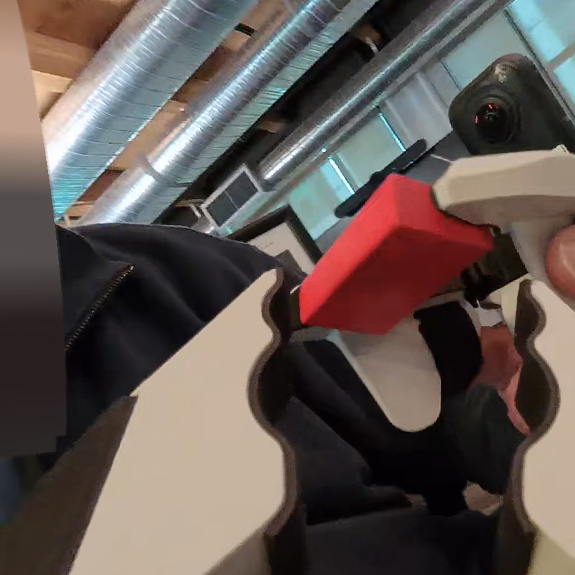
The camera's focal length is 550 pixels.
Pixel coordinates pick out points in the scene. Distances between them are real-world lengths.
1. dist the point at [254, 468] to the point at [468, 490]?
19.1 in
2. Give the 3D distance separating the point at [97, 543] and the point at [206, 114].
162.9 in
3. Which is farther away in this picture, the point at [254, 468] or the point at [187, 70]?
the point at [187, 70]
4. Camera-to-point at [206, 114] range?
158.0 in
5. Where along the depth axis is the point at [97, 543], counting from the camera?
2.8 in
